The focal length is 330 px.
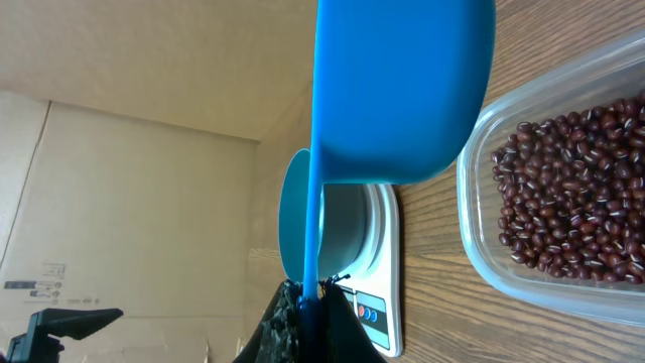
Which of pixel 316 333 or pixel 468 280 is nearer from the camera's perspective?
pixel 316 333

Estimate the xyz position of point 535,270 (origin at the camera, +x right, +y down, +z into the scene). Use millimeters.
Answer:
(126, 53, 190)

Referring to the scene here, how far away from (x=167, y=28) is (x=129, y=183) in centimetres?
64.2

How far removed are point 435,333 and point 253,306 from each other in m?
0.782

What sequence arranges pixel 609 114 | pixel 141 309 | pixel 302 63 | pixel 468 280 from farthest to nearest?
pixel 141 309 → pixel 302 63 → pixel 468 280 → pixel 609 114

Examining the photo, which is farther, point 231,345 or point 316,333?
point 231,345

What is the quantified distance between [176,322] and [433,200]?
1.015 m

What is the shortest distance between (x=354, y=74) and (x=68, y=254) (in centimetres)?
120.6

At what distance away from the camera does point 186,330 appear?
1.053 m

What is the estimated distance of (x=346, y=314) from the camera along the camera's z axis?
72 mm

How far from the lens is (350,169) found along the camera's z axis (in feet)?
0.310

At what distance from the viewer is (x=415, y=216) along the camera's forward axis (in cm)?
35.9

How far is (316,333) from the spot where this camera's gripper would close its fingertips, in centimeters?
2.3

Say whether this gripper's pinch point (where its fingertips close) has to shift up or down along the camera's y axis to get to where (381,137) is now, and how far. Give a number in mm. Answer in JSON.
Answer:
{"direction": "up", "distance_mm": 47}

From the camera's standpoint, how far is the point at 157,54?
2.315 ft

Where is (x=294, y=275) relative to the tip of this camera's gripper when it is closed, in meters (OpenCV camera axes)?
(-0.032, 0.088, 0.324)

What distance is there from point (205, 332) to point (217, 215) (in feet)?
1.265

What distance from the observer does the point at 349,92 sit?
0.087 m

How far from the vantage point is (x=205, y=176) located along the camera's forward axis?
45.42 inches

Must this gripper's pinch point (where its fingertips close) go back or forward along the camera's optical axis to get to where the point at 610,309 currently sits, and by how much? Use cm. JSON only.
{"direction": "forward", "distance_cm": 4.1}

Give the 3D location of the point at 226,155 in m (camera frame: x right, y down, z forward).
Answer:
(-0.341, -0.088, 1.192)

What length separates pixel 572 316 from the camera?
20.7 centimetres

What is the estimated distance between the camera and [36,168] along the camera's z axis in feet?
3.265

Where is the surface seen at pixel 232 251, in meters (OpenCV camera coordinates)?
(-0.307, 0.251, 1.146)

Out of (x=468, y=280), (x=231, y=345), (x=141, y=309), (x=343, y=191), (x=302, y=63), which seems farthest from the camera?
(x=231, y=345)

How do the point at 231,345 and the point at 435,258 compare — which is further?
the point at 231,345

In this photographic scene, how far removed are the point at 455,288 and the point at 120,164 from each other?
3.637ft
